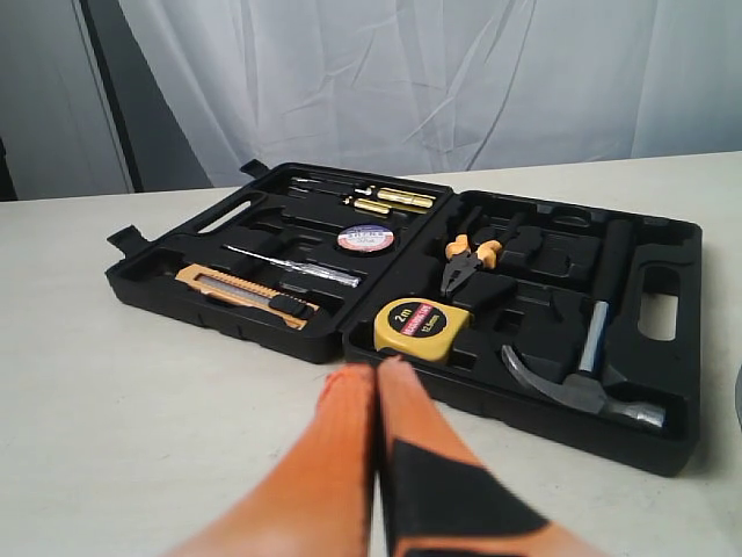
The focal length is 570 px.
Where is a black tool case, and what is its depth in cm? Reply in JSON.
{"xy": [531, 304], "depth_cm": 42.5}
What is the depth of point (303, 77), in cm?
69.6
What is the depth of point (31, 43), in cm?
90.1
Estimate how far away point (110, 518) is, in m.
0.311
